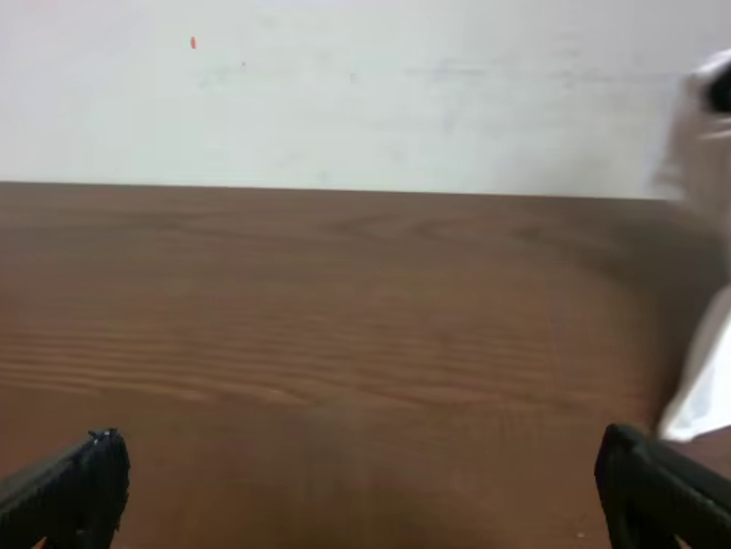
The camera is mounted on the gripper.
The depth of pixel (660, 84) is 54.1cm.
Subtracting the depth of pixel (213, 462) from that of pixel (450, 394) gives 5.1cm.
The distance from the camera to pixel (562, 372) is 35.2cm.
Pixel (387, 415) appears at a camera distance of 31.4cm.
Ranking pixel (259, 497) and pixel (644, 153) by depth, the farther comes out as pixel (644, 153).
The actual distance between pixel (450, 394) and pixel (213, 462) is close to 15.5cm.
